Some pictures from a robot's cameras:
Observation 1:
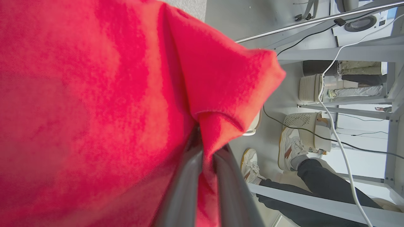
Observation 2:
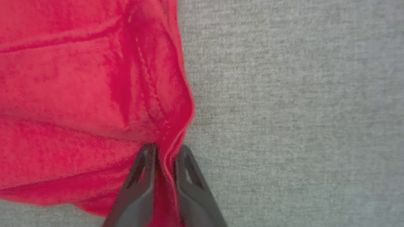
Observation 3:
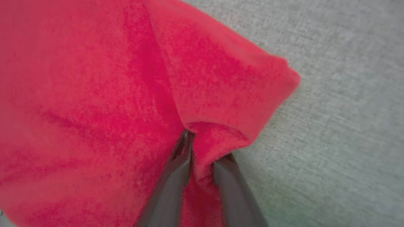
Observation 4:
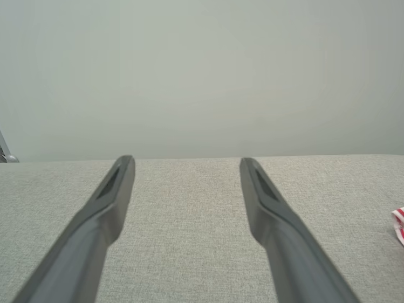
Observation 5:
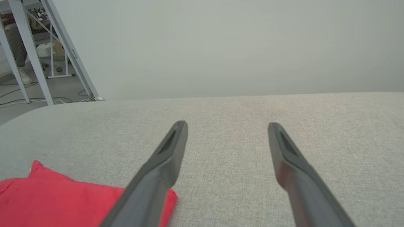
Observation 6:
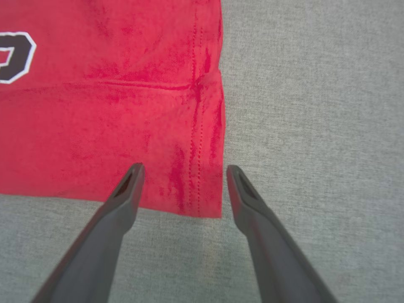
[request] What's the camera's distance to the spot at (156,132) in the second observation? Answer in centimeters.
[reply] 10cm
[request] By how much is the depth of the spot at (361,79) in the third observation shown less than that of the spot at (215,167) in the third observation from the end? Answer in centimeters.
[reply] 38cm
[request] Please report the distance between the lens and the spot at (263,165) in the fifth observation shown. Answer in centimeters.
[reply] 26cm
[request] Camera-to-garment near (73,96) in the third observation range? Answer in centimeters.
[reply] 11cm
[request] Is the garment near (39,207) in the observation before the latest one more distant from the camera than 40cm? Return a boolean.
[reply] false
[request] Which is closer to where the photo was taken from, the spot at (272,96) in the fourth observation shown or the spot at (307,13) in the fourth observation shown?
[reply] the spot at (307,13) in the fourth observation shown
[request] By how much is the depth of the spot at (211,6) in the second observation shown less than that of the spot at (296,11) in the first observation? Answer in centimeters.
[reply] 137cm
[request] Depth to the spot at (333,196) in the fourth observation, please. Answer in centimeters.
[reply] 36cm
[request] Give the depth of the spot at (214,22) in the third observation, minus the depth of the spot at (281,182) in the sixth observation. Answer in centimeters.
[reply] -5cm
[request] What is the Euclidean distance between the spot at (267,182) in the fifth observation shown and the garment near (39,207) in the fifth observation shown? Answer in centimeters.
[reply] 26cm
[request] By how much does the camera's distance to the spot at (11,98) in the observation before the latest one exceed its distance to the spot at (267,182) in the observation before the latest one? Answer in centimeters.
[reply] 178cm
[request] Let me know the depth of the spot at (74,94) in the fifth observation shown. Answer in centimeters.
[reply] 182cm
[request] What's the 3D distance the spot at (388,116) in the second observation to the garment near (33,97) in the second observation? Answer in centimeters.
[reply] 14cm
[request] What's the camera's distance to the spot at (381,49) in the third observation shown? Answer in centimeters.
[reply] 7cm
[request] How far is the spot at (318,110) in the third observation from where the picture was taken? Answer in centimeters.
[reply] 8cm
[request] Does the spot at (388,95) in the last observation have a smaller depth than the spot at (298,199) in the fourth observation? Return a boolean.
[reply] true
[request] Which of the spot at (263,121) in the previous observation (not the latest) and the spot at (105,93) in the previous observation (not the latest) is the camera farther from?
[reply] the spot at (105,93) in the previous observation (not the latest)
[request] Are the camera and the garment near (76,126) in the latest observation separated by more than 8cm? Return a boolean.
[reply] true
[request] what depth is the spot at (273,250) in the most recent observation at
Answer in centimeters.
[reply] 7cm
